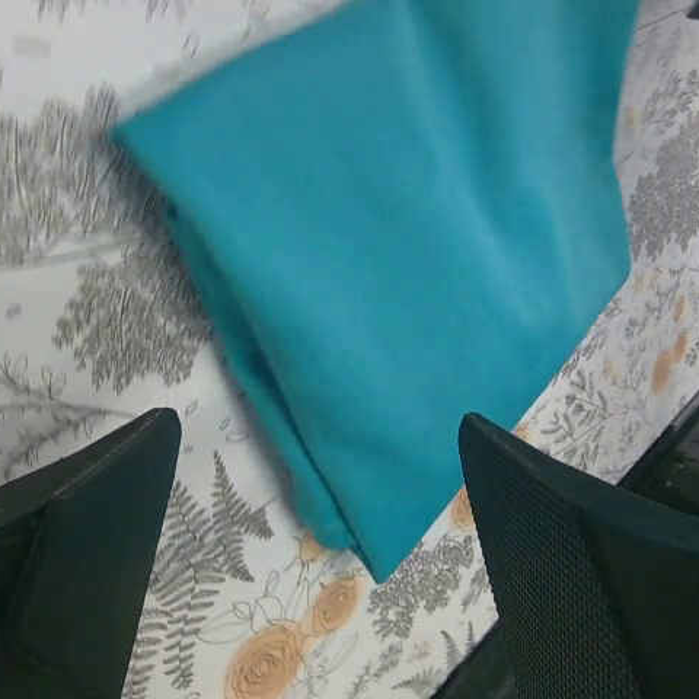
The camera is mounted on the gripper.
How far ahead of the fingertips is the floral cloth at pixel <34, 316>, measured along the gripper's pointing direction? 2.7 centimetres.
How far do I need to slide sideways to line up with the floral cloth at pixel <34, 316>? 7.8 centimetres left.
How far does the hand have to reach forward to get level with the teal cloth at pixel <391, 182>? 9.4 centimetres.
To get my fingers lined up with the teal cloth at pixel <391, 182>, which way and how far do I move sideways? 2.6 centimetres right.
